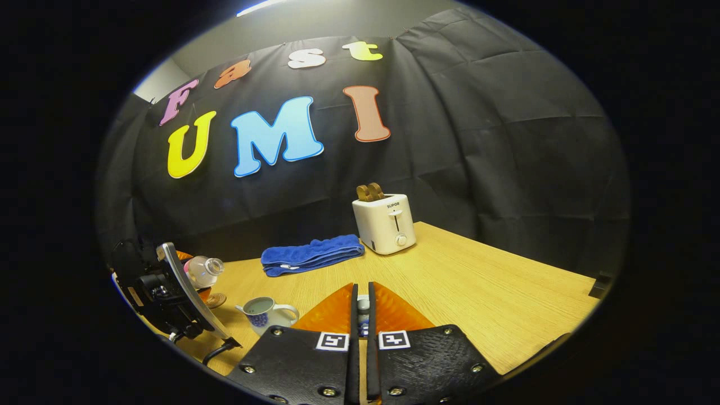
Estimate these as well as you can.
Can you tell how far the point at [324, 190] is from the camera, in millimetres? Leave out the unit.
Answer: 661
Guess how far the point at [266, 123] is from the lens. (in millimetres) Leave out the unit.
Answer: 584
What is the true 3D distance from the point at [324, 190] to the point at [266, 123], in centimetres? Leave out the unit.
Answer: 40.5
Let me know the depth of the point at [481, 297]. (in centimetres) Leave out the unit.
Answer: 20.4
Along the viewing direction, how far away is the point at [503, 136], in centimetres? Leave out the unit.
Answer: 44.6
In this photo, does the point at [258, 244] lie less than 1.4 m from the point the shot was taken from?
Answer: Yes.
